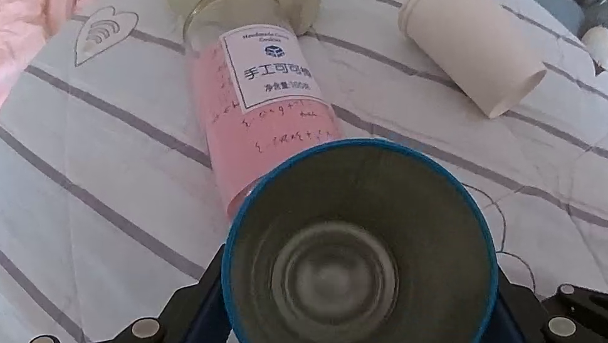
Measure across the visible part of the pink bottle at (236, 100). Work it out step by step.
Actual size ≈ 6.1 cm
Edges: (198, 119), (307, 66)
Size in the image = sqrt((307 - 198)^2 + (119 - 66)^2) = 121 px
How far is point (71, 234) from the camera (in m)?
0.177
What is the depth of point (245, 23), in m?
0.198
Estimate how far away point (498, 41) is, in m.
0.220
